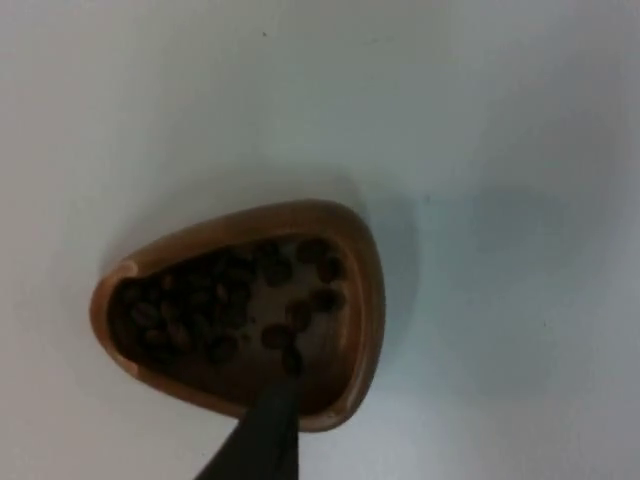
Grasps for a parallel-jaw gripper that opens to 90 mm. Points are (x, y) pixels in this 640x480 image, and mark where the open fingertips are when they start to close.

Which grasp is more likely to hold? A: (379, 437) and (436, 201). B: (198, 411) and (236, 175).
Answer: B

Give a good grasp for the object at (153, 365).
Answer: [[248, 415], [288, 175]]

